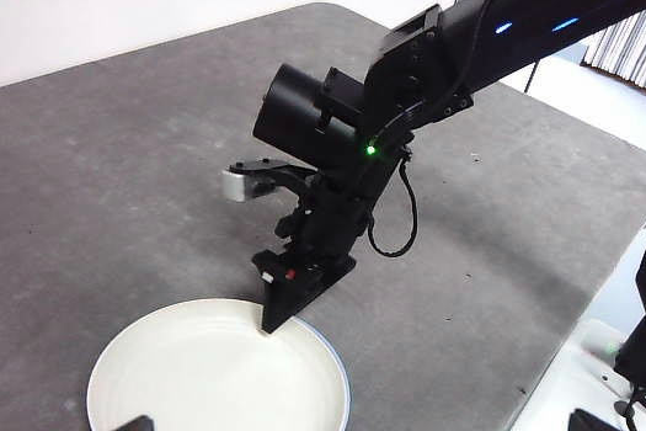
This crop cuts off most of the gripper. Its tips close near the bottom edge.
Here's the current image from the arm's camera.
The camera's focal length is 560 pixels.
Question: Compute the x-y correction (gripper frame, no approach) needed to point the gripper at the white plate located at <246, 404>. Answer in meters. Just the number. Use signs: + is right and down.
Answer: [-0.102, 0.187]

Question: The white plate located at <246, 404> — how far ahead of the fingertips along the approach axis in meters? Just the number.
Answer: 0.312

